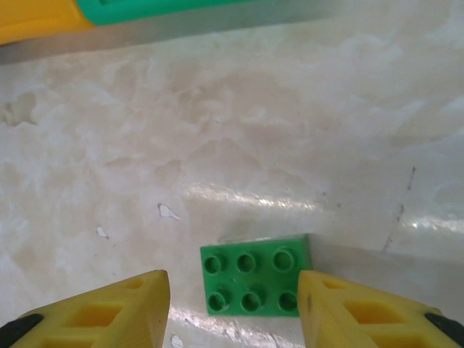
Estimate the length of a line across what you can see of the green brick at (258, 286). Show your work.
Real size: about 3.1 cm
Edges: (254, 241), (262, 316)
Size in pixels = sqrt((262 - 254)^2 + (316 - 241)^2) = 75 px
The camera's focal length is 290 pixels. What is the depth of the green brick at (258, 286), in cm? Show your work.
Depth = focal length * real size / size in pixels = 290 * 3.1 / 75 = 12.0 cm
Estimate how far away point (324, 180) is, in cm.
13.3
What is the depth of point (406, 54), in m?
0.123
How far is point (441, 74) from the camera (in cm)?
11.8
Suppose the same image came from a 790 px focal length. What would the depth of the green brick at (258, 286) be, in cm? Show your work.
Depth = focal length * real size / size in pixels = 790 * 3.1 / 75 = 32.7 cm
